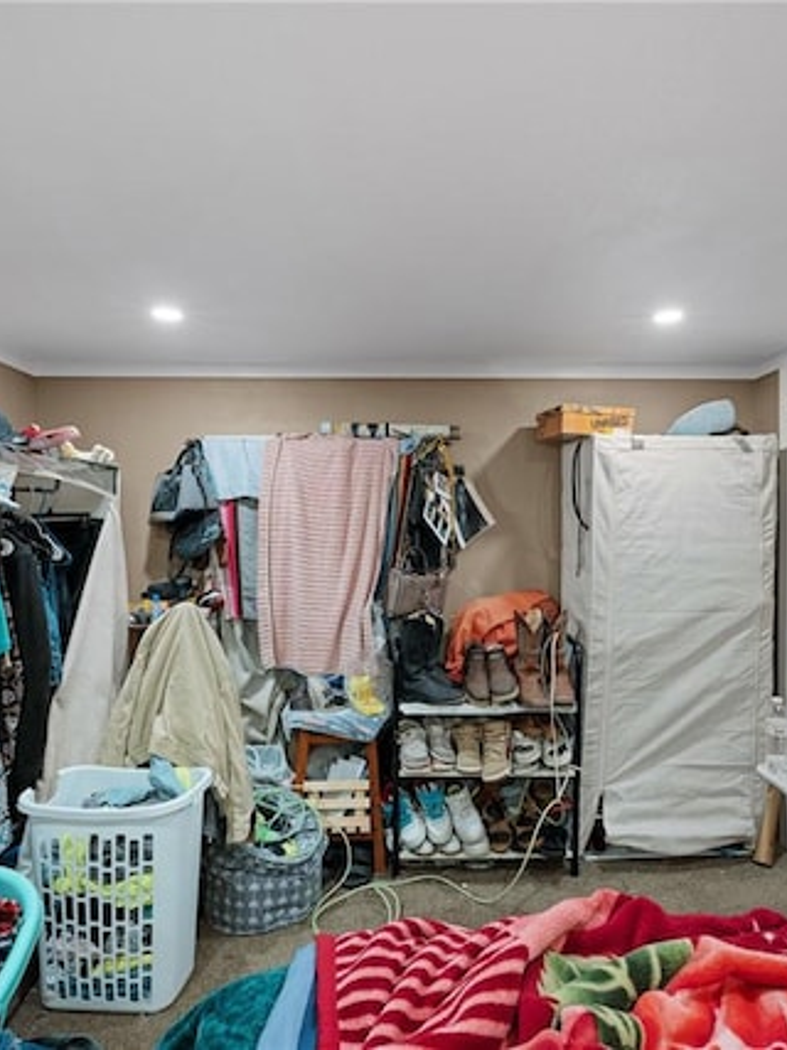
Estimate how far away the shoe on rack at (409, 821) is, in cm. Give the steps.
Endpoints: (405, 790), (412, 853)
Physical size ≈ 26.8 cm
Apparent size = √((412 − 405)² + (853 − 790)²) = 63 px
Focal length ≈ 650 px
Depth = focal length × physical size / apparent size = 650 × 26.8 / 63 = 276.5 cm
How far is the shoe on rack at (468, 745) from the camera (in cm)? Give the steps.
Endpoints: (466, 721), (467, 774)
Physical size ≈ 23.1 cm
Apparent size = √((467 − 466)² + (774 − 721)²) = 53 px
Depth = focal length × physical size / apparent size = 650 × 23.1 / 53 = 283.3 cm
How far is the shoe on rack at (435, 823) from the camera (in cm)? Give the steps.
Endpoints: (427, 784), (447, 854)
Physical size ≈ 31.2 cm
Apparent size = √((447 − 427)² + (854 − 784)²) = 73 px
Depth = focal length × physical size / apparent size = 650 × 31.2 / 73 = 277.8 cm
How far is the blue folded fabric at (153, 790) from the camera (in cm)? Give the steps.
Endpoints: (84, 806), (191, 780)
Physical size ≈ 36.2 cm
Apparent size = √((191 − 84)² + (806 − 780)²) = 110 px
Depth = focal length × physical size / apparent size = 650 × 36.2 / 110 = 213.9 cm
